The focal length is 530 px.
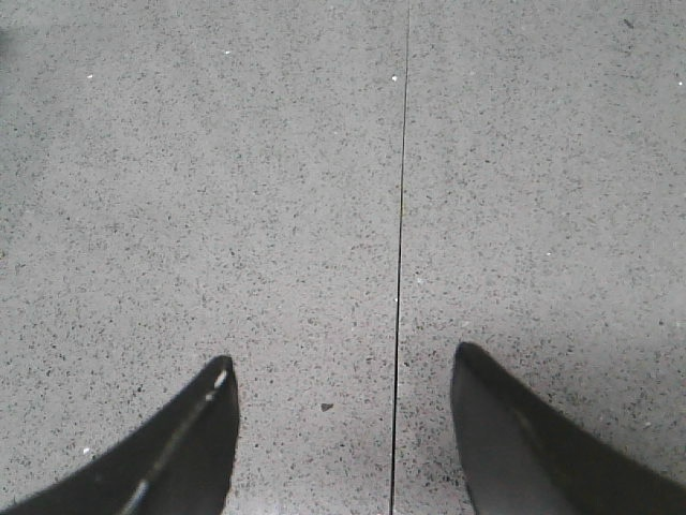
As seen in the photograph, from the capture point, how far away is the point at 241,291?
1.197 ft

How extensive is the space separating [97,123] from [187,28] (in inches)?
4.71

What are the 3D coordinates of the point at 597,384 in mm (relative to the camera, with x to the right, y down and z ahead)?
(149, 80, 307)

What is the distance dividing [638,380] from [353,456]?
0.17 m

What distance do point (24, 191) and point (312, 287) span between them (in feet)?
0.84

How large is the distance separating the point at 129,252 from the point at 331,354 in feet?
0.56

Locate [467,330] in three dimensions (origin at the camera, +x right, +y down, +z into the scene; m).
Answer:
(0.080, 0.054, 0.331)

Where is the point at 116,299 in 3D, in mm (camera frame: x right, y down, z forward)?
(-158, 39, 376)

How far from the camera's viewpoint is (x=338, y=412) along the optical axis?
322 millimetres

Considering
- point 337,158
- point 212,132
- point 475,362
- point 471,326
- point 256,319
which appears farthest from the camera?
point 212,132

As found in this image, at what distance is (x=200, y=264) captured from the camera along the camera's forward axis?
1.242ft

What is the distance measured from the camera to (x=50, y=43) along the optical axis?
0.50 meters

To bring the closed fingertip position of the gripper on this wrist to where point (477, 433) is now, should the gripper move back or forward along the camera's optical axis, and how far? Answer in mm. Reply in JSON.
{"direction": "back", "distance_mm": 19}

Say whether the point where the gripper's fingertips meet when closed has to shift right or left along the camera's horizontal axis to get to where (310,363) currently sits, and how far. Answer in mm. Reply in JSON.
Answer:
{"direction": "left", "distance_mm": 22}

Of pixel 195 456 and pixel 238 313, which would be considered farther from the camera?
pixel 238 313

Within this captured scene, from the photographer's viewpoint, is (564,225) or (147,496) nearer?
(147,496)

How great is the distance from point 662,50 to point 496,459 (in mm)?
418

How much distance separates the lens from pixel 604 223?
1.138 ft

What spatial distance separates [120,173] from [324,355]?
0.23 meters

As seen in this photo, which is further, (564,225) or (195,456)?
(564,225)

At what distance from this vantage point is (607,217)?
0.35 meters

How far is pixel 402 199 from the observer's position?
0.38 metres

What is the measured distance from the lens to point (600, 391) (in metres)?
0.31

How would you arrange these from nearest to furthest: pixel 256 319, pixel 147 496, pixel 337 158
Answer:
pixel 147 496 < pixel 256 319 < pixel 337 158

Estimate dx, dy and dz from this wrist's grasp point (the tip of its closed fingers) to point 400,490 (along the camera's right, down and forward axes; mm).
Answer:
(31, 107, 183)

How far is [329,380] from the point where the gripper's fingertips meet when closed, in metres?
0.22

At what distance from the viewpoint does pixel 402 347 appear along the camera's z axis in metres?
0.33
